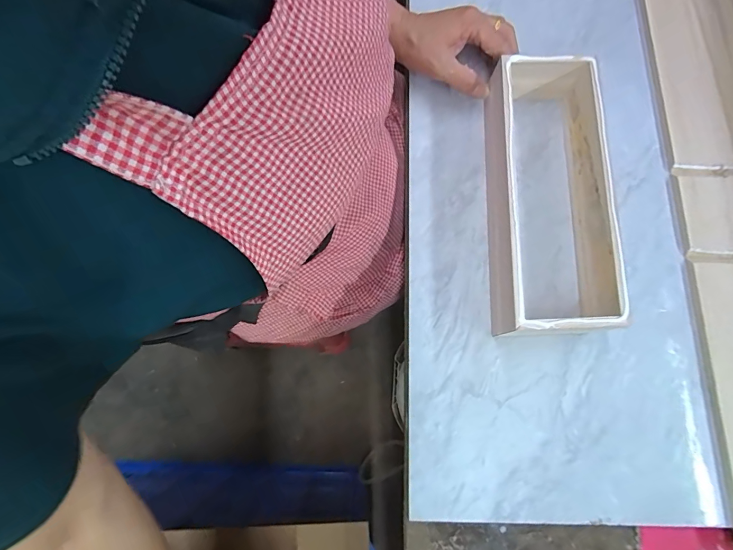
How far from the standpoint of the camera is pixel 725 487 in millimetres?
343

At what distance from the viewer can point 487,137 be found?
0.421 meters

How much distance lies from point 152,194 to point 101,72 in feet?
0.164

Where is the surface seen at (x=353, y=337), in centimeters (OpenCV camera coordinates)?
(-3.8, 17.8, 105.8)

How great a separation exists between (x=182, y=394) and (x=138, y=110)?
1.036 meters

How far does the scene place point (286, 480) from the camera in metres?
0.932

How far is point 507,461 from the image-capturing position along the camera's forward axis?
0.342m

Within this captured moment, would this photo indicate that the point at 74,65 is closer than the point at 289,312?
Yes

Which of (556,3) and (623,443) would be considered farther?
(556,3)

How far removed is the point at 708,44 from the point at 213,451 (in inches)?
47.53

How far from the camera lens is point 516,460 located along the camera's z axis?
34.2 centimetres

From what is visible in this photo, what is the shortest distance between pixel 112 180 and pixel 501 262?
1.011 feet

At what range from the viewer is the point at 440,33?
0.388 m

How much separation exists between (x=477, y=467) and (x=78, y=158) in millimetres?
363

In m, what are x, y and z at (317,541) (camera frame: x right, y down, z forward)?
(-0.073, 0.397, 0.555)

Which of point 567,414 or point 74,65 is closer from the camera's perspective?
point 74,65

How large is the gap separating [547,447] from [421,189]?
0.282 metres

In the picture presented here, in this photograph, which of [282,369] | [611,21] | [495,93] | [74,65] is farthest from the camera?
[282,369]

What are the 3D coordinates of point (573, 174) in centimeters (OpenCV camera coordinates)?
(22.3, -10.8, 40.3)

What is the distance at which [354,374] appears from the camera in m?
1.034

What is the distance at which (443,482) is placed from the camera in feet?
1.104

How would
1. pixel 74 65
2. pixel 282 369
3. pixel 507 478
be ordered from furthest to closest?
pixel 282 369 → pixel 507 478 → pixel 74 65

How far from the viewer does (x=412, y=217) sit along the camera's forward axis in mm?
396
